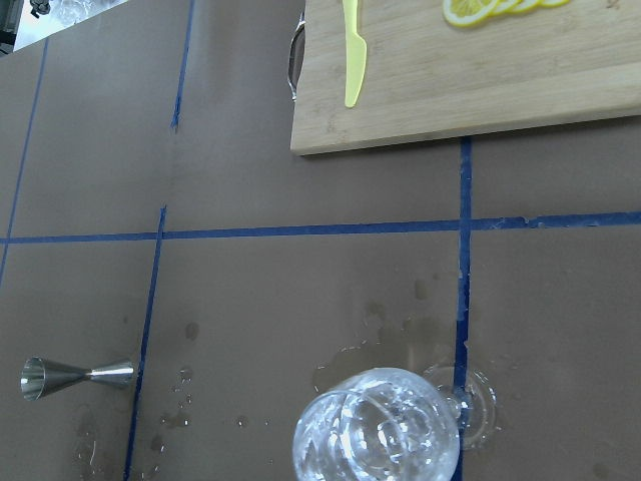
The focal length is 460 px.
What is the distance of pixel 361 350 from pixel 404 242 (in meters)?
0.111

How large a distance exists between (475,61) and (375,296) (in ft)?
0.767

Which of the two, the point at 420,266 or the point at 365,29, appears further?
the point at 365,29

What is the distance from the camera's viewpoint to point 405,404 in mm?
248

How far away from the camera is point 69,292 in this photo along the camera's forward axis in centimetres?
70.0

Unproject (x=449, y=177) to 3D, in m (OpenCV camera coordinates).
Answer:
(0.118, -0.057, 0.429)

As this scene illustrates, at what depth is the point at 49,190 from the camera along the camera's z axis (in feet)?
2.568

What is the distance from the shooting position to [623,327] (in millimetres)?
339

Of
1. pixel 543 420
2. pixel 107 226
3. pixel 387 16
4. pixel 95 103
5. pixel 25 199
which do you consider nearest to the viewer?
pixel 543 420

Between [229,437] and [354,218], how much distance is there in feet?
0.887

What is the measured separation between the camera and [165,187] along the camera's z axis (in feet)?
2.068

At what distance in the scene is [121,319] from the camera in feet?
2.055

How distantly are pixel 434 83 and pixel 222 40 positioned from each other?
33.0 cm

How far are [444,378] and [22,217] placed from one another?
30.43 inches

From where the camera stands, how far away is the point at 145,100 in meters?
0.690

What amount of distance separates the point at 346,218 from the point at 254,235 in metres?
0.119

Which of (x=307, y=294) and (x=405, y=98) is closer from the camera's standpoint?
(x=405, y=98)

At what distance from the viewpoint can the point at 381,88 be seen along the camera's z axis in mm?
465

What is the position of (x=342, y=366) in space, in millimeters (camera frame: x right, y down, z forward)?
(20, 123, 448)

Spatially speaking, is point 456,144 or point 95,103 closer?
point 456,144

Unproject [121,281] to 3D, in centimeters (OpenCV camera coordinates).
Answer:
(-27.7, 5.8, 64.1)

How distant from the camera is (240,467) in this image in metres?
0.485

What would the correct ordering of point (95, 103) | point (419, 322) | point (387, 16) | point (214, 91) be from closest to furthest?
1. point (419, 322)
2. point (387, 16)
3. point (214, 91)
4. point (95, 103)
